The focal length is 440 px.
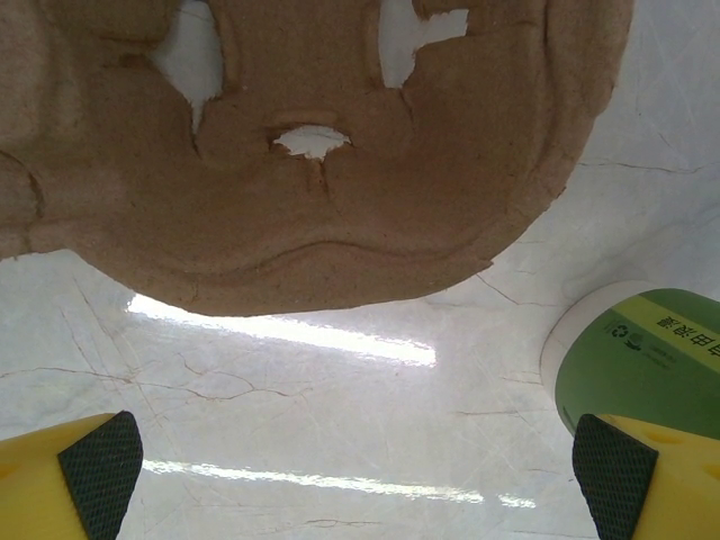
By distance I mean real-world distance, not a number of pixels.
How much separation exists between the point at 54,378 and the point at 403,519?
14.8cm

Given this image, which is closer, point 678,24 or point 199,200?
point 199,200

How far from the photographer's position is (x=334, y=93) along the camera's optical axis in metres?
0.117

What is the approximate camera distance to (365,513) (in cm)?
18.6

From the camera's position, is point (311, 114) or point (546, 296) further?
point (546, 296)

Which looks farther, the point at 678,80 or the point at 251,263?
the point at 678,80

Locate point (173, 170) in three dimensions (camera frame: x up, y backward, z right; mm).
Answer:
(24, -104, -43)

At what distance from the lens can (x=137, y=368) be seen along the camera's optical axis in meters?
0.141

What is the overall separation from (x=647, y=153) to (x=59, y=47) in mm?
161

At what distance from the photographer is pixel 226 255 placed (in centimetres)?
8.7

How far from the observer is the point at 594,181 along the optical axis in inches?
5.67

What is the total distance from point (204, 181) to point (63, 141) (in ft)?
0.109

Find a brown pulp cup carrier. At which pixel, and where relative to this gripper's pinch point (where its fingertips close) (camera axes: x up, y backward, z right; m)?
(303, 180), offset (0.057, -0.011, -0.013)

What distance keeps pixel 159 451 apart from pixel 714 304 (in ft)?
0.619

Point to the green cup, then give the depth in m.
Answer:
(636, 360), 0.128 m

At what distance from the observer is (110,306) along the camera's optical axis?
0.432 ft

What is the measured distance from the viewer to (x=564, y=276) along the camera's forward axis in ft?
0.513

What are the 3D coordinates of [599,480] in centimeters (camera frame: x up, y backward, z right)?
(-4.1, -8.6, 4.8)

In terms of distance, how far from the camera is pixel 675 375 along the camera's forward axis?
11.7 cm
